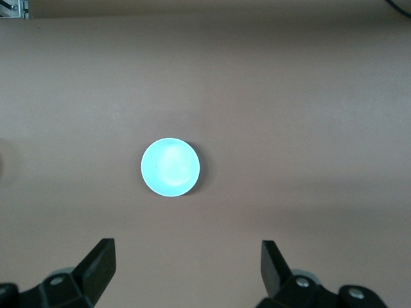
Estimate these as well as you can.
Along the gripper's forward direction, how far do the fingertips have left to the blue bowl at pixel 170,166?
1. 0.22 meters
2. 0.12 meters
3. 0.67 meters
4. 0.38 meters
Answer:
4. 0.38 meters
I need to line up with the blue bowl at pixel 170,166. How far sideways?
1. left 0.07 meters
2. right 0.07 meters
Answer:
1. left 0.07 meters
